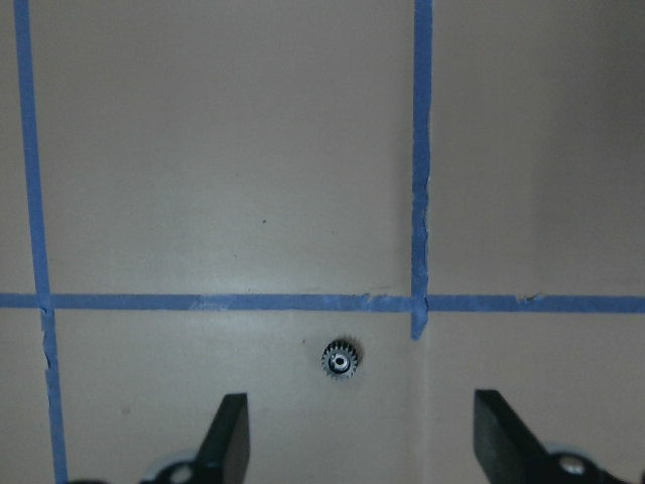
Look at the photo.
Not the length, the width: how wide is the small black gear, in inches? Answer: The real width of the small black gear is roughly 0.8 inches.
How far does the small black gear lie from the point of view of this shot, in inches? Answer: In camera coordinates, the small black gear has a depth of 11.1 inches.
